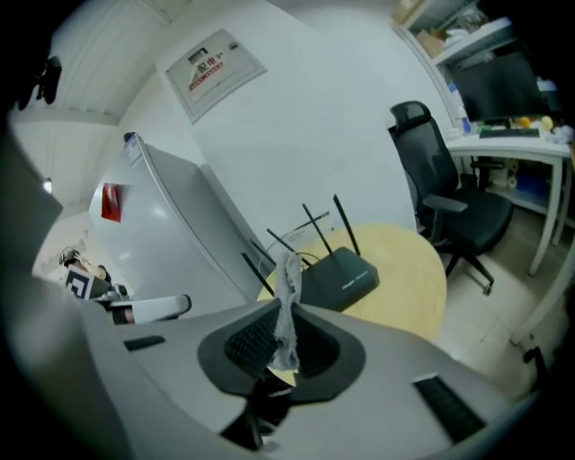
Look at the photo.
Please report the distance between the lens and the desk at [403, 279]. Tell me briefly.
24.7 centimeters from the camera.
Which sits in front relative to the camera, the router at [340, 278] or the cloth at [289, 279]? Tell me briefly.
The cloth is nearer.
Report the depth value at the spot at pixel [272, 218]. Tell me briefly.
Looks like 70.5 centimeters.
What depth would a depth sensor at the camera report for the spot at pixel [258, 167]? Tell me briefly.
The camera is 62.3 centimeters from the spot at pixel [258, 167].
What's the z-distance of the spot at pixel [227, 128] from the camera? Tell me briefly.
Roughly 55.7 centimeters.
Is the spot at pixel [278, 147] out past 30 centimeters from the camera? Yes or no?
yes
